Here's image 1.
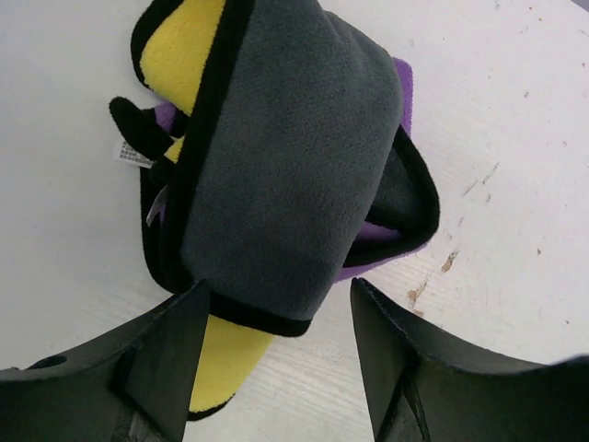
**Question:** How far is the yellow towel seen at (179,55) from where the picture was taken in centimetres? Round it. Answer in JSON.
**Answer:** {"answer_cm": 17}

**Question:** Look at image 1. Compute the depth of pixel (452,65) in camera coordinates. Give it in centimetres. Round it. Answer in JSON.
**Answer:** {"answer_cm": 23}

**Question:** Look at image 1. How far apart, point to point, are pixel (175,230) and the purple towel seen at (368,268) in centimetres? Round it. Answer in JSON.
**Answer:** {"answer_cm": 11}

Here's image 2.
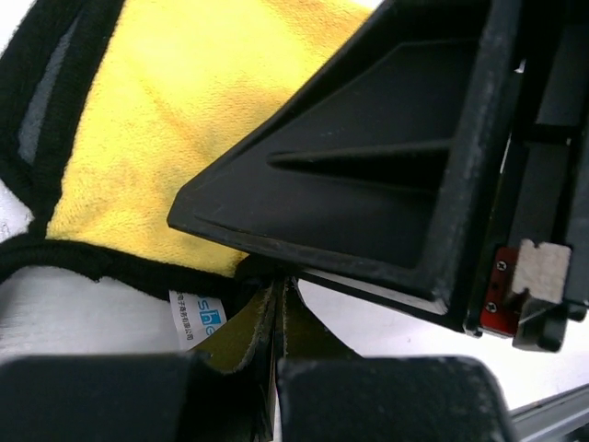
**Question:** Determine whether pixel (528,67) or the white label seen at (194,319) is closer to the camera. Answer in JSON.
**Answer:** {"answer": "pixel (528,67)"}

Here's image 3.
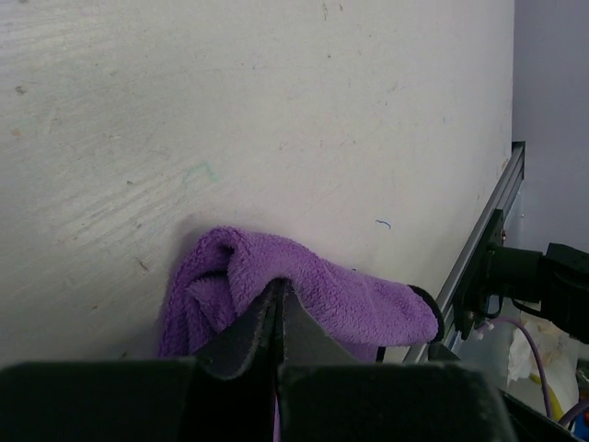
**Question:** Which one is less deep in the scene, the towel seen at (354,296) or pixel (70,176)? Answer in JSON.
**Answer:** {"answer": "pixel (70,176)"}

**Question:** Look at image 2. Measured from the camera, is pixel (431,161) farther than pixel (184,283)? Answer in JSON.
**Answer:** {"answer": false}

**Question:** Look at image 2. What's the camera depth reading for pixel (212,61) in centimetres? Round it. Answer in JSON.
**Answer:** {"answer_cm": 14}

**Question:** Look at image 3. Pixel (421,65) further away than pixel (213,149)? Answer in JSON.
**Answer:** {"answer": true}

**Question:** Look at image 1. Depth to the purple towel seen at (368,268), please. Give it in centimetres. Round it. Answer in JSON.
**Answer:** {"answer_cm": 20}

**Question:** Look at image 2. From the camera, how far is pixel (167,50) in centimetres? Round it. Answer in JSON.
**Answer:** {"answer_cm": 14}

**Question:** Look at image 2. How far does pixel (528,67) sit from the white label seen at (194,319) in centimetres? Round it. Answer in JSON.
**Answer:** {"answer_cm": 13}

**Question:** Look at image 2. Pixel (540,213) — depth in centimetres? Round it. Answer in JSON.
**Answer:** {"answer_cm": 8}

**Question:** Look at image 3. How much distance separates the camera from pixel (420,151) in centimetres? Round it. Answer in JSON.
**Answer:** {"answer_cm": 28}

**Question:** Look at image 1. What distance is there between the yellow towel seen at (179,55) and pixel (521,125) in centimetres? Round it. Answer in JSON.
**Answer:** {"answer_cm": 22}

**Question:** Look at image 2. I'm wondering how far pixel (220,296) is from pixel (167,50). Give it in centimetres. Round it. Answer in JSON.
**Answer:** {"answer_cm": 10}

